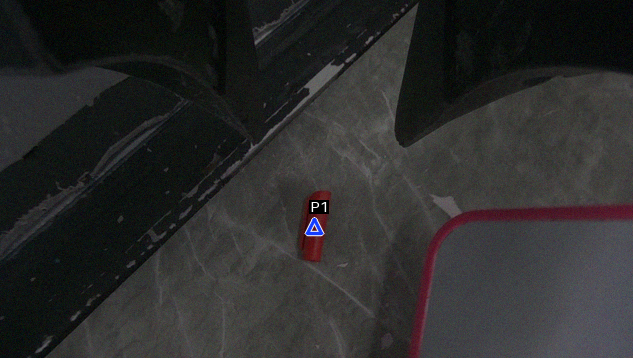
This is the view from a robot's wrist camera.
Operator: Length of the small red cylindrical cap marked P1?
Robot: roughly 40 millimetres
